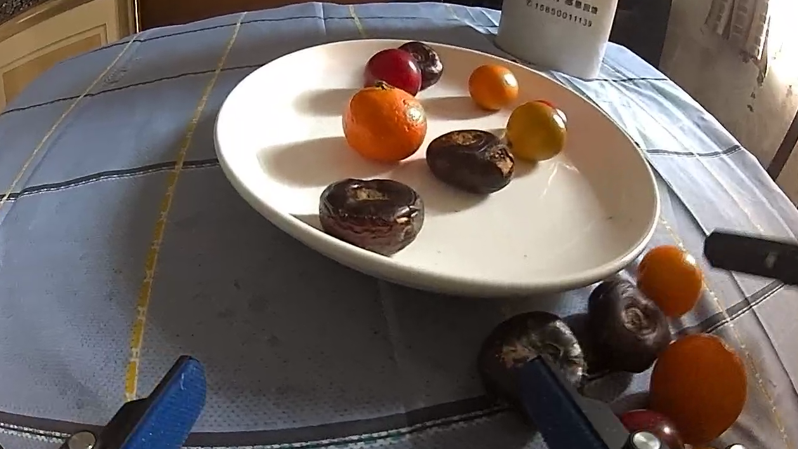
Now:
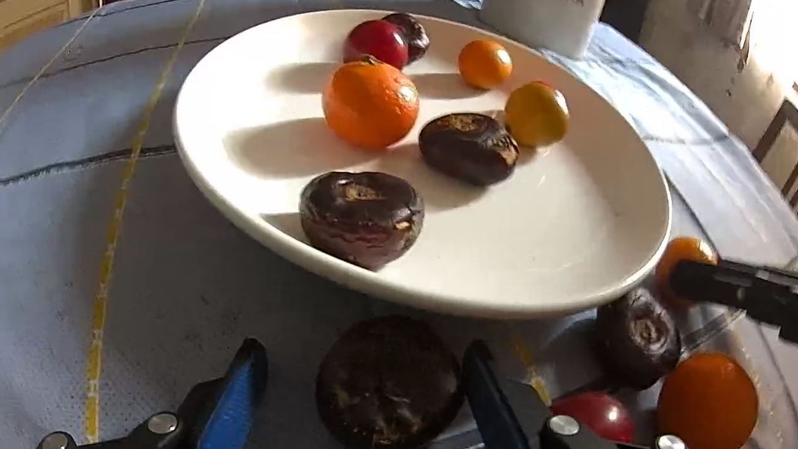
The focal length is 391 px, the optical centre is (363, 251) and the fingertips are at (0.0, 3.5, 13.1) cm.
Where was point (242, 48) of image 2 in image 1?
[274, 74]
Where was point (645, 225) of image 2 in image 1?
[634, 224]
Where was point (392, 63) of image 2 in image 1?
[404, 88]
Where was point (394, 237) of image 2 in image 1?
[395, 229]
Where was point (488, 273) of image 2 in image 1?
[482, 261]
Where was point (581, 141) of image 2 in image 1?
[578, 154]
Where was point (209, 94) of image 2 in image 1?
[246, 115]
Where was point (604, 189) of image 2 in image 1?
[600, 196]
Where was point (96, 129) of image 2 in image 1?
[143, 143]
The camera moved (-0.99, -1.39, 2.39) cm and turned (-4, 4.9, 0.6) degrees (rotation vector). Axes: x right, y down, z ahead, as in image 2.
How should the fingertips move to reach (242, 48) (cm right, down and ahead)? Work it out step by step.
Same point in image 1: (274, 74)
Lens distortion: too large to triangulate
Depth ≈ 20.0 cm
Right of the camera ≈ -7.1 cm
Down from the camera ≈ -12.0 cm
Offset = (right, down, depth) − fingertips = (-7.1, -12.0, 20.0) − (0.0, 3.5, 13.1) = (-7.1, -15.5, 6.9) cm
Between the fingers? no
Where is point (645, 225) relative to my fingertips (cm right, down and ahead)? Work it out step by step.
Same point in image 1: (634, 224)
Lens distortion: too large to triangulate
Depth ≈ 14.7 cm
Right of the camera ≈ 13.1 cm
Down from the camera ≈ -1.2 cm
Offset = (right, down, depth) − fingertips = (13.1, -1.2, 14.7) − (0.0, 3.5, 13.1) = (13.1, -4.7, 1.6) cm
Between the fingers? no
